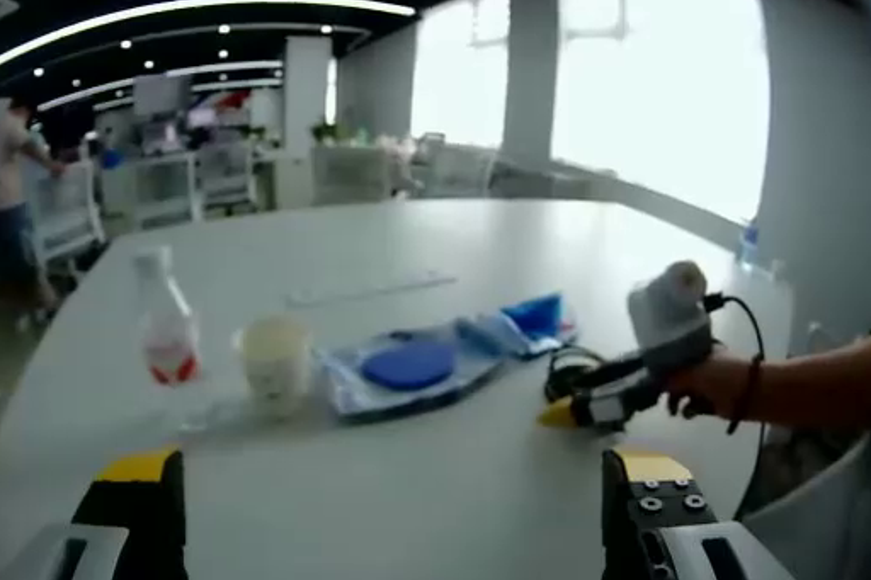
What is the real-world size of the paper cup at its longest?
9.0 cm

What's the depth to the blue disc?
39.2 cm

